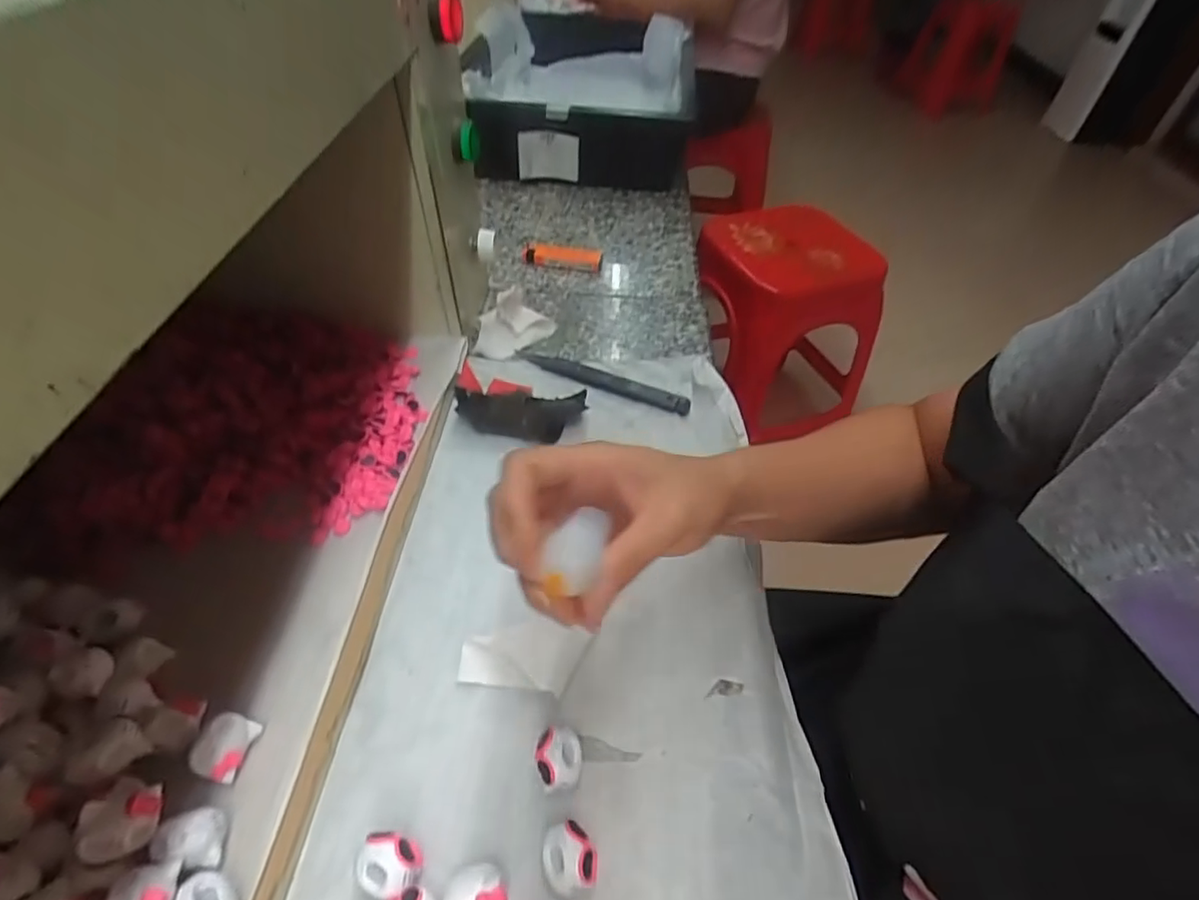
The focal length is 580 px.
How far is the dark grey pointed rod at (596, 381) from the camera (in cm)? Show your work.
Edge pixels: (521, 353), (690, 409)
True size ≈ 13.8 cm
Size in pixels = √((690 − 521)² + (409 − 353)²) = 178 px
Distance from the camera = focal length × true size / size in pixels = 580 × 13.8 / 178 = 45.0 cm
